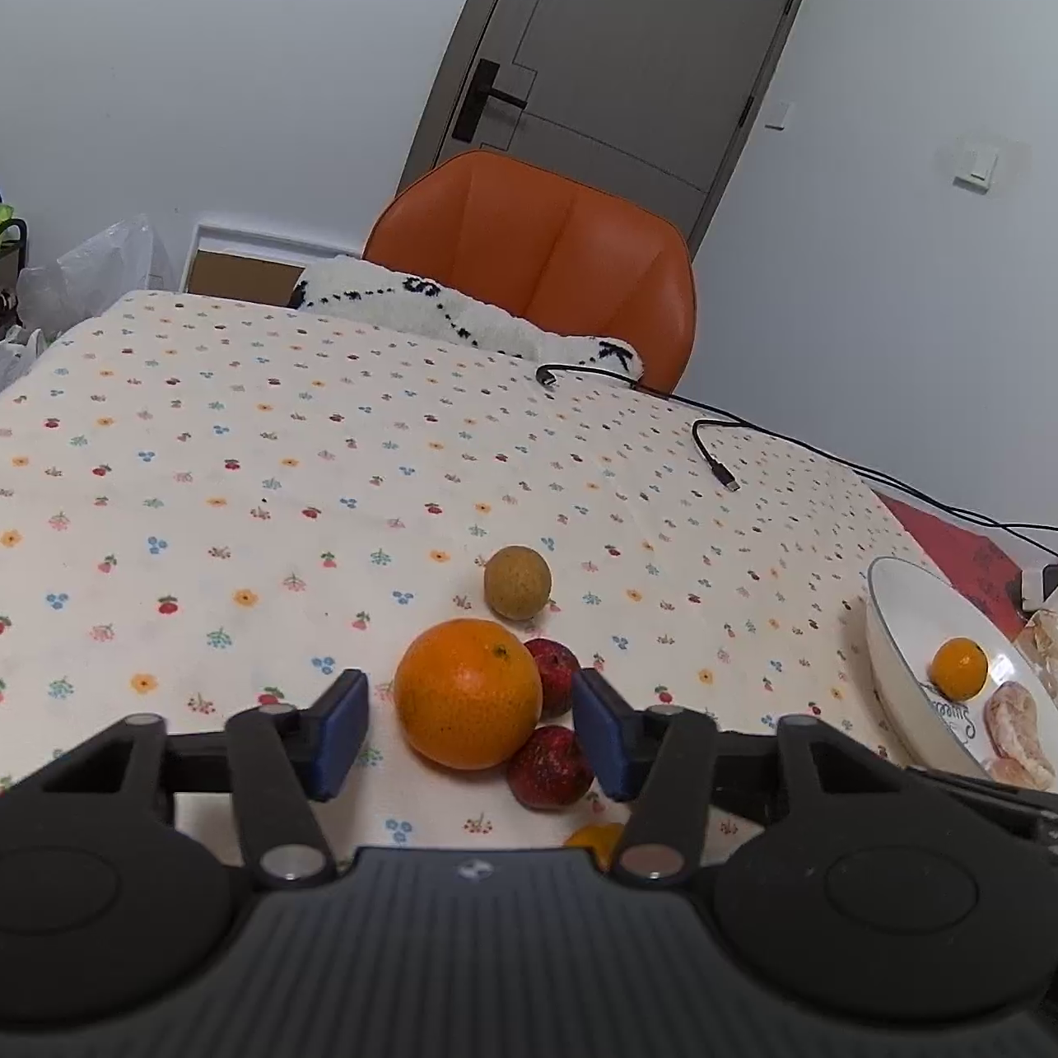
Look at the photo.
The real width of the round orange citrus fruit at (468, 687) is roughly 3.9 centimetres.
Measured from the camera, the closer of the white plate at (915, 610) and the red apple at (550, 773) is the red apple.
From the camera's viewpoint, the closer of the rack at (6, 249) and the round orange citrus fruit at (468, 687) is the round orange citrus fruit.
